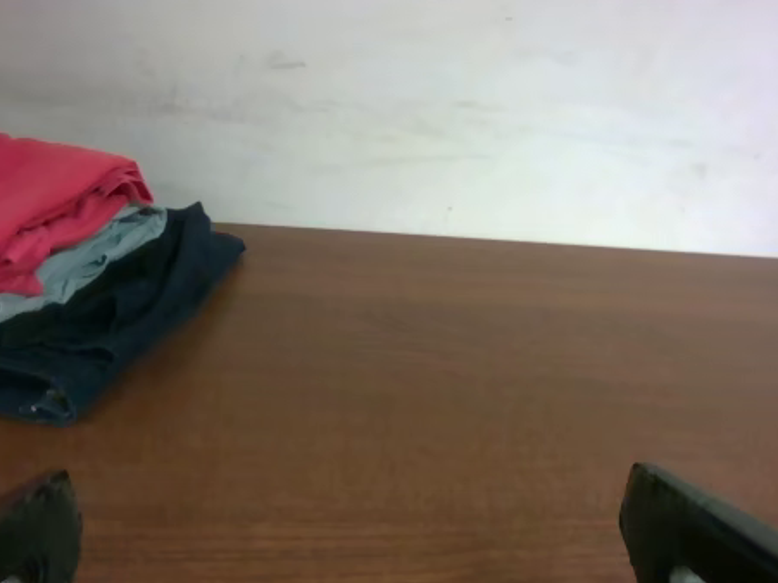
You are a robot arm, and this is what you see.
1. How far the fingers are from the navy garment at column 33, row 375?
(1) 30.1 cm
(2) 16.0 cm
(3) 8.5 cm
(4) 56.8 cm
(1) 30.1 cm
